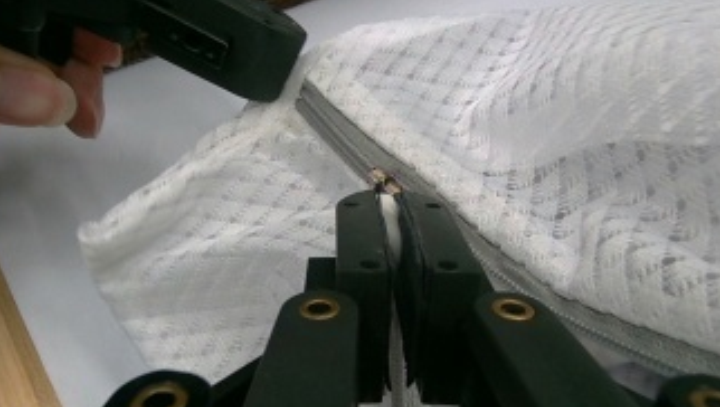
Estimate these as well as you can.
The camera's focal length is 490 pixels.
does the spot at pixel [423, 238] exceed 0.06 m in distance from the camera yes
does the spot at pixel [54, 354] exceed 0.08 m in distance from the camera yes
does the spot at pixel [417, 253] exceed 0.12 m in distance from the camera no
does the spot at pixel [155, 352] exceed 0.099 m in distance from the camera yes
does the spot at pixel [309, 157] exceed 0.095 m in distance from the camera yes
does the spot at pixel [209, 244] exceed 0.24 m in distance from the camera no
